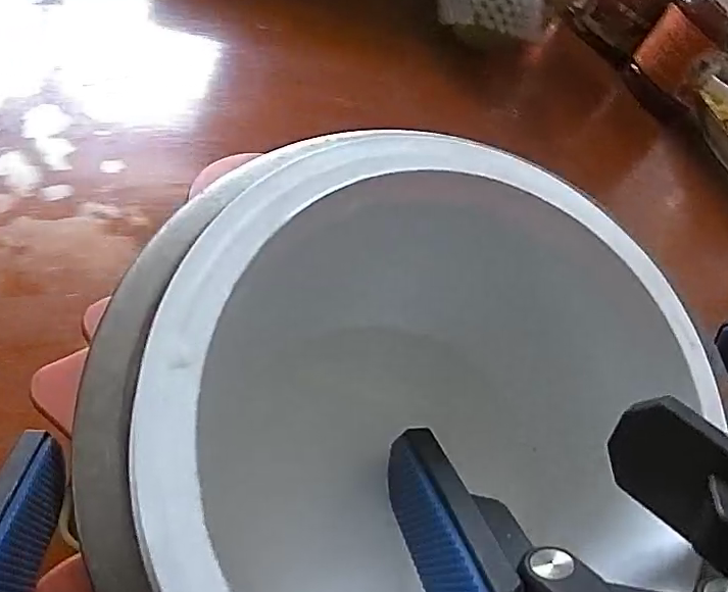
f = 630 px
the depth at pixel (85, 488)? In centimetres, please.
About 7.5 cm.
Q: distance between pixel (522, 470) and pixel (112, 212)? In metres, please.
Around 0.142 m, point to point.
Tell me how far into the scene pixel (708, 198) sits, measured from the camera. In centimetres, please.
That's 40.2 cm.
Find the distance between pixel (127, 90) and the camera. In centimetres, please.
It's 21.9 cm away.
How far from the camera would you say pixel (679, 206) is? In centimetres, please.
Approximately 36.9 cm.
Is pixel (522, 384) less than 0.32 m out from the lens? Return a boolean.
True
